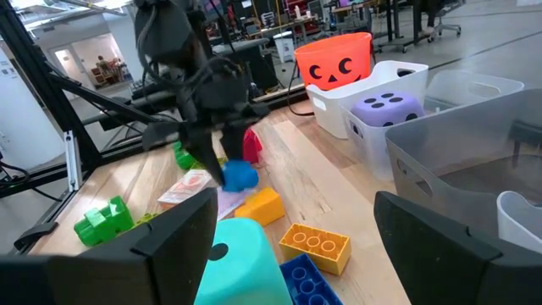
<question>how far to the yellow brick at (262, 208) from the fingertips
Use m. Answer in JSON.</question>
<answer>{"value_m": 0.236}</answer>
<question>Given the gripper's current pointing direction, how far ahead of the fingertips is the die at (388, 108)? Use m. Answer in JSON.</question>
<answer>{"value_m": 0.266}</answer>
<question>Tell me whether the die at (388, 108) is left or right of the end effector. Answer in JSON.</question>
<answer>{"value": "right"}</answer>
